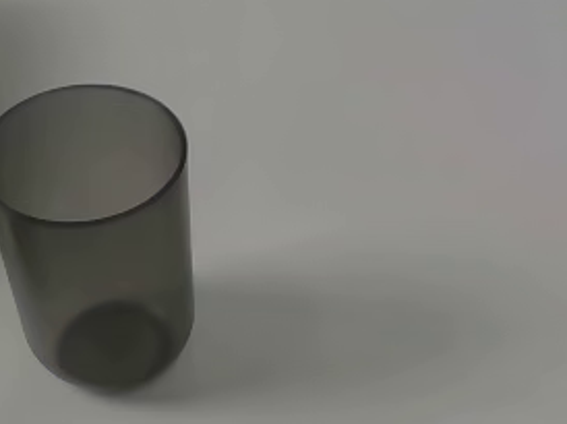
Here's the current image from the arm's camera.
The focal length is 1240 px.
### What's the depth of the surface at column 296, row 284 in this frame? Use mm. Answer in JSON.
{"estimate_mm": 496}

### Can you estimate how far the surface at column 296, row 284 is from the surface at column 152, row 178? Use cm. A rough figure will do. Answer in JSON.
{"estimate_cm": 9}

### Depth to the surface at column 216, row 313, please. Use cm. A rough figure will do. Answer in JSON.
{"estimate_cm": 48}

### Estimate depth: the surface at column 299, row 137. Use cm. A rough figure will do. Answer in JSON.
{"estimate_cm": 56}

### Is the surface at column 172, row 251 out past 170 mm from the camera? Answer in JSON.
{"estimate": true}

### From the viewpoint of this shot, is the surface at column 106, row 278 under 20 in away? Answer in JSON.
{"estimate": true}

